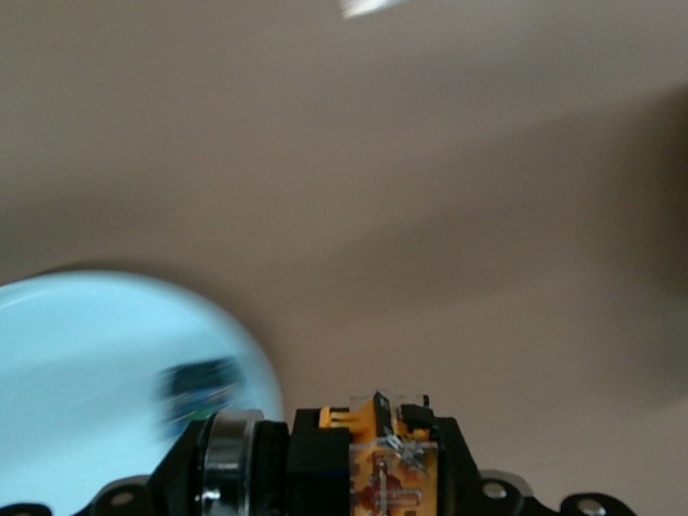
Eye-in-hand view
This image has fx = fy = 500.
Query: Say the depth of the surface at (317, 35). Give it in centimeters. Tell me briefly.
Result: The estimated depth of the surface at (317, 35) from the camera is 24.2 centimeters.
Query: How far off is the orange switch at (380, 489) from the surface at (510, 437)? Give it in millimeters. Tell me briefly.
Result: The surface at (510, 437) and the orange switch at (380, 489) sit about 262 millimeters from each other.
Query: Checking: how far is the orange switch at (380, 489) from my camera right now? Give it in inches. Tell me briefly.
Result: The z-distance from the camera to the orange switch at (380, 489) is 5.2 inches.
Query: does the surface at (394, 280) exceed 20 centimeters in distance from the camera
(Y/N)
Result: Y.
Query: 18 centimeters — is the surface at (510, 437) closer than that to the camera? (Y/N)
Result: N.
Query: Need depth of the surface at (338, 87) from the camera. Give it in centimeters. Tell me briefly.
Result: In this image, the depth of the surface at (338, 87) is roughly 25.2 centimeters.
